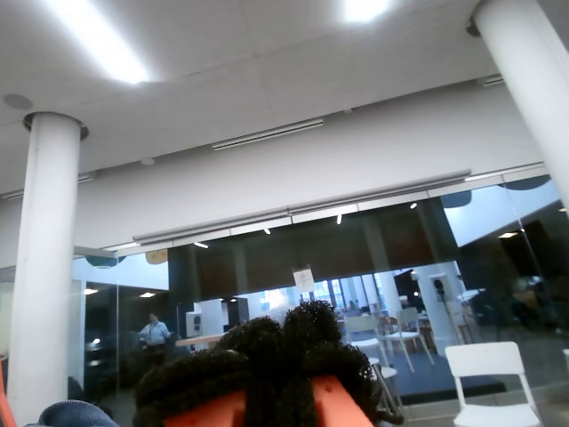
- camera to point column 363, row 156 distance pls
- About 2.96 m from the camera.
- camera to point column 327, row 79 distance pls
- About 2.44 m from the camera.
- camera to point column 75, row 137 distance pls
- About 2.62 m from the camera.
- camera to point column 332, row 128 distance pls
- About 3.08 m from the camera.
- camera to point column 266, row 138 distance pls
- About 3.18 m from the camera.
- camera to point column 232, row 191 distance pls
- About 3.19 m from the camera.
